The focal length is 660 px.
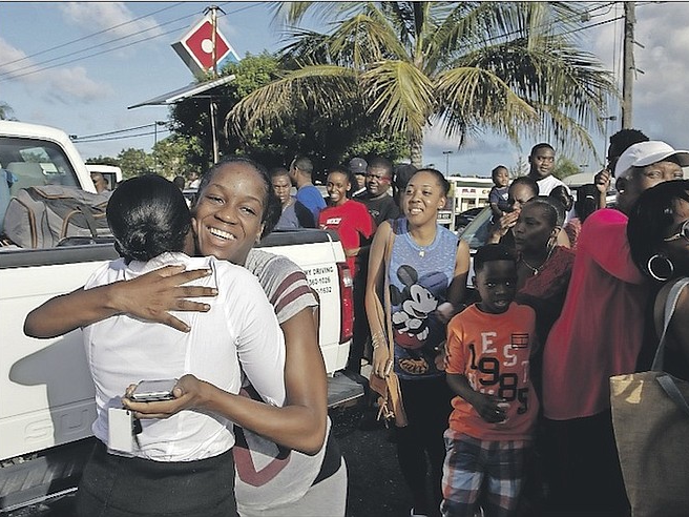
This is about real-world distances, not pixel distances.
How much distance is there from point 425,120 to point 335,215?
230 inches

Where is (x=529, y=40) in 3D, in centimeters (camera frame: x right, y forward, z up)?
(285, 1012, 335)

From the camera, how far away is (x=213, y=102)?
16688 millimetres

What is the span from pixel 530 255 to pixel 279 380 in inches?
73.8

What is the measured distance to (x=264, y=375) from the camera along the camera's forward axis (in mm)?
1609

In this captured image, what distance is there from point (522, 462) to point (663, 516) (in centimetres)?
99

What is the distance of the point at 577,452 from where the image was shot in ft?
8.07

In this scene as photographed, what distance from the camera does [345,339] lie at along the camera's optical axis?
12.1ft

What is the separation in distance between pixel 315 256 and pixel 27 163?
91.8 inches

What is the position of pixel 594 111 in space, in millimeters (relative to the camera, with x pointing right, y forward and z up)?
(4051, 10645, 2369)

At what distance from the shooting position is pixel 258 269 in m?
1.85

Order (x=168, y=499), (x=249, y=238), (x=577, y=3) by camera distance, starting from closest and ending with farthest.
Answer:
(x=168, y=499) < (x=249, y=238) < (x=577, y=3)

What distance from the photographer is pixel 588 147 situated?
10840 millimetres

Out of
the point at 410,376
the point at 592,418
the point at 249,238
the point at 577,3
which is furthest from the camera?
the point at 577,3

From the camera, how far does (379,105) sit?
10.3 metres

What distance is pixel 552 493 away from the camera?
2625 millimetres

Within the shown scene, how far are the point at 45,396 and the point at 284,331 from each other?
1296 mm

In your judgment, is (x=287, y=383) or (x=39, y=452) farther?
(x=39, y=452)

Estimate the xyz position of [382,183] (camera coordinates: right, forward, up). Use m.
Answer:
(0.32, 5.51, 0.63)

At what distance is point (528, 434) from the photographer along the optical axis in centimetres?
267

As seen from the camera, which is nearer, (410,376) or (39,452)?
(39,452)

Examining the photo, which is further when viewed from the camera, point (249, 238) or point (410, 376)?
point (410, 376)

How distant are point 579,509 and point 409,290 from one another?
1.19 m
